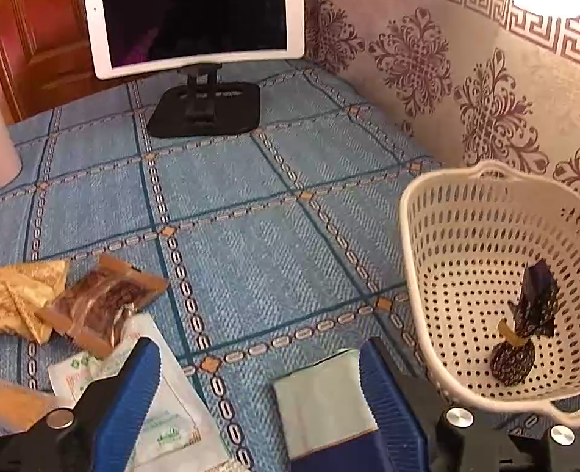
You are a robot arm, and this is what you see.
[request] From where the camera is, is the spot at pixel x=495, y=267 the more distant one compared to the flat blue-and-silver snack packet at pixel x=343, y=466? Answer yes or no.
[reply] yes
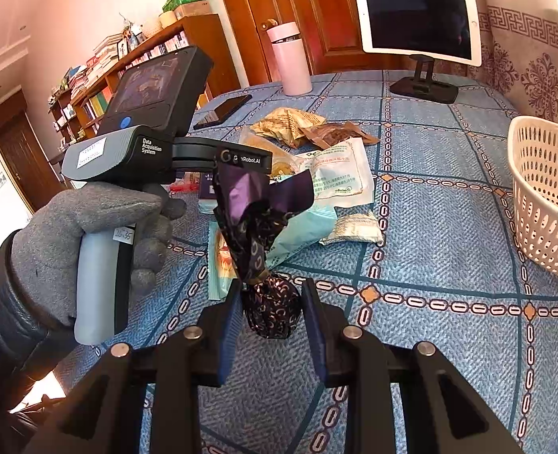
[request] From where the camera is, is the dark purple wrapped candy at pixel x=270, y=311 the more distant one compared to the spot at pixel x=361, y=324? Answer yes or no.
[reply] no
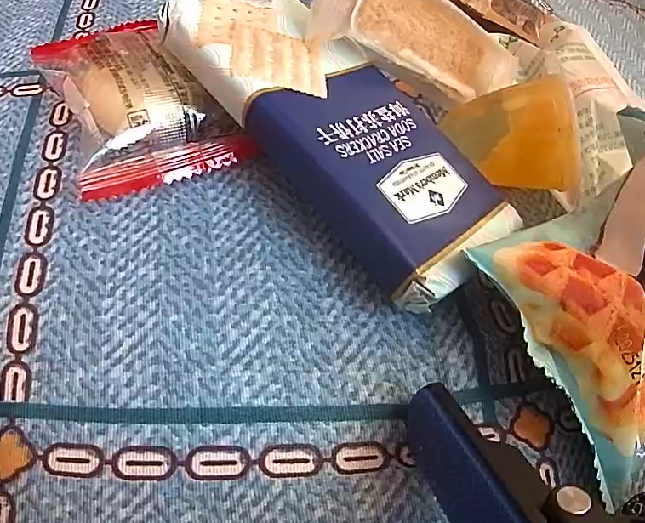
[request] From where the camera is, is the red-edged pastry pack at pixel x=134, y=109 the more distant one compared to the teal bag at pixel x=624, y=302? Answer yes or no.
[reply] yes
